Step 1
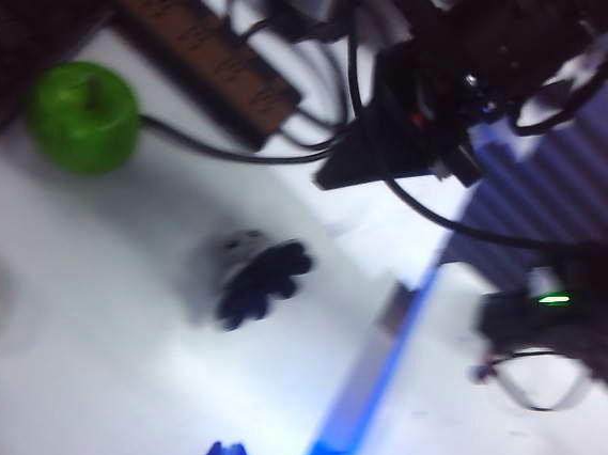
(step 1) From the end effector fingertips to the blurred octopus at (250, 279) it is 11.3 inches.
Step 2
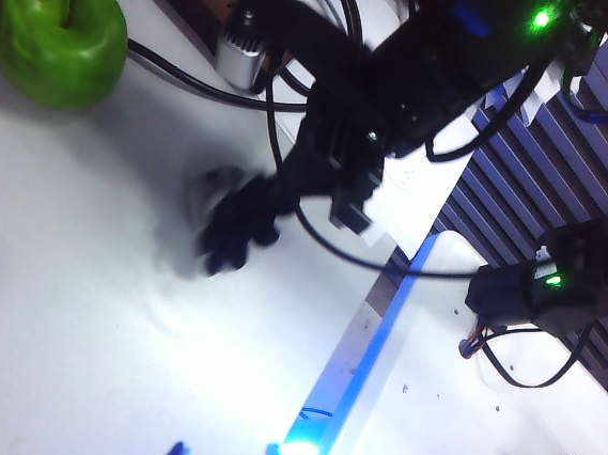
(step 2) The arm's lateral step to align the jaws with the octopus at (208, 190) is 1.8 inches left.
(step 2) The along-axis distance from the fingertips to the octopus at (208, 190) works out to 11.6 inches.
